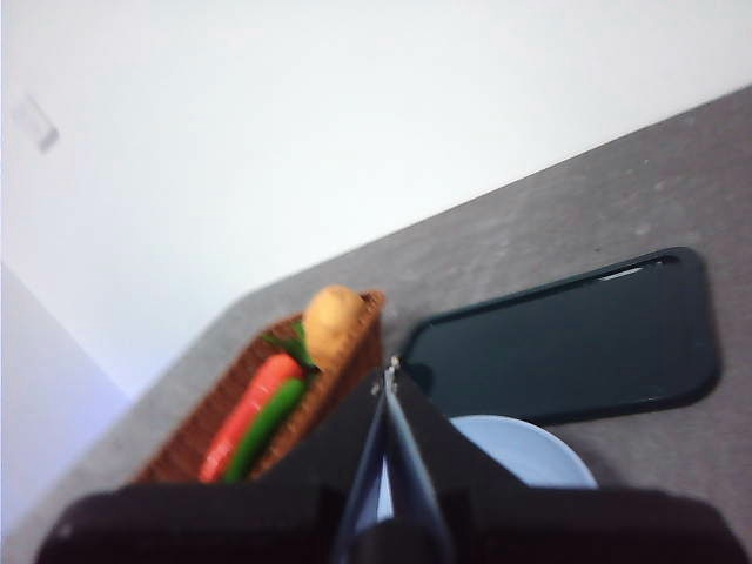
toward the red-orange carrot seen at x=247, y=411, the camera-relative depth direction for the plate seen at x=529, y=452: farther
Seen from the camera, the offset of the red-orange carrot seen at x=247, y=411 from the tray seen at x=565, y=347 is 26 centimetres left, 8 centimetres down and 12 centimetres forward.
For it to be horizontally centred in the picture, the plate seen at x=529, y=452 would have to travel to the left.
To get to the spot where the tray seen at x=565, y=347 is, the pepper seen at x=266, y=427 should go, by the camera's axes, 24 centimetres right, 8 centimetres up and 9 centimetres back.
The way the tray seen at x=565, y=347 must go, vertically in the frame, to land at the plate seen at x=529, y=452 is down.
